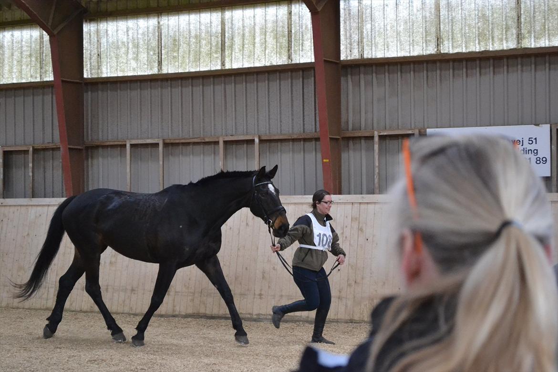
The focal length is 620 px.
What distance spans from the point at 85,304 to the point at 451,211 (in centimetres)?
1006

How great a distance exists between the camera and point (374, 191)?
12023 mm

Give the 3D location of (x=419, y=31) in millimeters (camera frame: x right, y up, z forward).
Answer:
(2681, 2935, 11805)

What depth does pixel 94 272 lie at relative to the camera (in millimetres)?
7914

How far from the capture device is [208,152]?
13.1 meters

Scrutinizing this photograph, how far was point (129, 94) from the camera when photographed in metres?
13.6

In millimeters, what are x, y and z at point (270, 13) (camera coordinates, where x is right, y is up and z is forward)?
(-179, 3506, 12586)

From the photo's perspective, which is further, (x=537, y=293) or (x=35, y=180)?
(x=35, y=180)

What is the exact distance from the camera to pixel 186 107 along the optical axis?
13.3 m

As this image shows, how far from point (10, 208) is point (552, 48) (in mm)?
10060

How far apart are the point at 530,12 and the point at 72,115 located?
9.39 m

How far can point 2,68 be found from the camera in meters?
14.3

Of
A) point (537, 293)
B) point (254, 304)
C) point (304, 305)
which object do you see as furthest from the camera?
point (254, 304)

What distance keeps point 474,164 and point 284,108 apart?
11735 mm

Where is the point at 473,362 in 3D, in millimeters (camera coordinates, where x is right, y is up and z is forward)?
(293, -266, 934)

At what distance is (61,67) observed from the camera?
13031 millimetres

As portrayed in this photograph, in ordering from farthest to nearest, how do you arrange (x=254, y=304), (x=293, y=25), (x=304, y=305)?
(x=293, y=25) → (x=254, y=304) → (x=304, y=305)

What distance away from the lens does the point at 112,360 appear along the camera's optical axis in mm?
6465

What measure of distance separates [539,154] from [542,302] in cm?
1100

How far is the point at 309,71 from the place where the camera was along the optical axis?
12398 millimetres

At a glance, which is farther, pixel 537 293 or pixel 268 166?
pixel 268 166

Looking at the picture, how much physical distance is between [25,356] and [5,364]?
0.43m
